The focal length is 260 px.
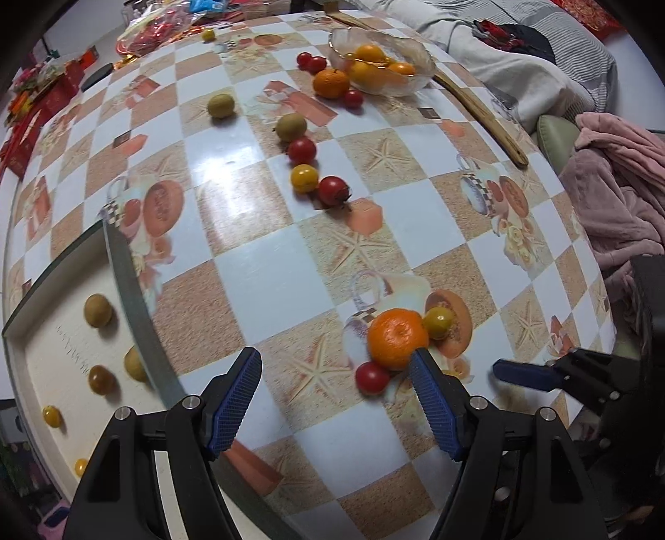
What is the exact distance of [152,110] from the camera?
18.4cm

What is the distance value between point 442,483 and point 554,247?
0.28 meters

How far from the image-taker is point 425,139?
21.7 cm

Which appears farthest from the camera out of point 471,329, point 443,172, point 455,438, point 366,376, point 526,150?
point 526,150

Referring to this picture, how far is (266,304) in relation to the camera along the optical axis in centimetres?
16.3

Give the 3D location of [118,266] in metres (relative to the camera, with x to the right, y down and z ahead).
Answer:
(-0.147, -0.011, 0.128)

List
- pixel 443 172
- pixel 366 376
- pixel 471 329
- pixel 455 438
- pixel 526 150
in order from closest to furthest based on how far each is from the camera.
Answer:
pixel 455 438
pixel 366 376
pixel 471 329
pixel 443 172
pixel 526 150

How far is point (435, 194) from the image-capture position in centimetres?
20.2

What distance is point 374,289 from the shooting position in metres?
0.18

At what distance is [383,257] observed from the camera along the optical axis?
0.18 m

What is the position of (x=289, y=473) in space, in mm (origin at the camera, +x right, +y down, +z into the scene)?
(-32, 132, 139)

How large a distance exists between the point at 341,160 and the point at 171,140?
165mm

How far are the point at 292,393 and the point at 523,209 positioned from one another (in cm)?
29.0

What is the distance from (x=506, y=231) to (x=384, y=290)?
0.15 m

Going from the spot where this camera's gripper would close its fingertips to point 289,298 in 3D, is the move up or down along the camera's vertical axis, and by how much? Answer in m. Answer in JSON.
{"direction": "up", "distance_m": 0.025}

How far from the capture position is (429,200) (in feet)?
0.65

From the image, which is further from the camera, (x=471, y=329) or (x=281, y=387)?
(x=471, y=329)

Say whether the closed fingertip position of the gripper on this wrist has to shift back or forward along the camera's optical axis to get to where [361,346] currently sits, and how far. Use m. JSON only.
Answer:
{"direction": "forward", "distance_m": 0.036}

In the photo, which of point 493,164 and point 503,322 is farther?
point 493,164

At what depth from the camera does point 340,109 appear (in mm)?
209

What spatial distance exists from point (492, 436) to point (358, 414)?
4.49 inches

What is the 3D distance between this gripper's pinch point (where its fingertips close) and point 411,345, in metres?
0.04

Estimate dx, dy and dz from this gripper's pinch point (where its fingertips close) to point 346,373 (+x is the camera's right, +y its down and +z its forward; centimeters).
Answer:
(0.7, 2.4, 3.0)

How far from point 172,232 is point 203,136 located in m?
0.10

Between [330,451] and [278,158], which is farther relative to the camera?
[278,158]

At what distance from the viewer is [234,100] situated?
0.647 ft

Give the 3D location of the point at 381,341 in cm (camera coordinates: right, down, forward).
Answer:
(2.7, 3.3, 14.3)
